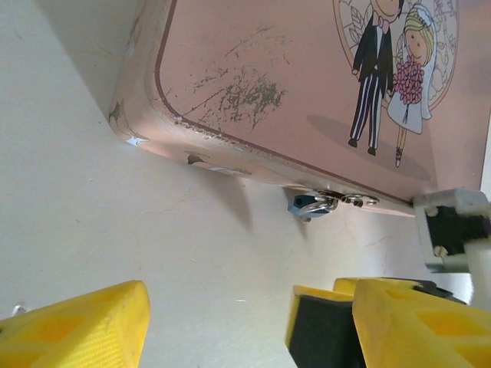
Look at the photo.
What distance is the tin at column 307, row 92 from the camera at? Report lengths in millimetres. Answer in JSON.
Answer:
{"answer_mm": 124}
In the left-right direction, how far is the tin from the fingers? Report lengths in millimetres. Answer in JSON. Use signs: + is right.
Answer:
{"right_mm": 23}
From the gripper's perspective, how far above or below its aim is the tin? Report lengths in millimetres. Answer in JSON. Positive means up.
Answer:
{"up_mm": 52}
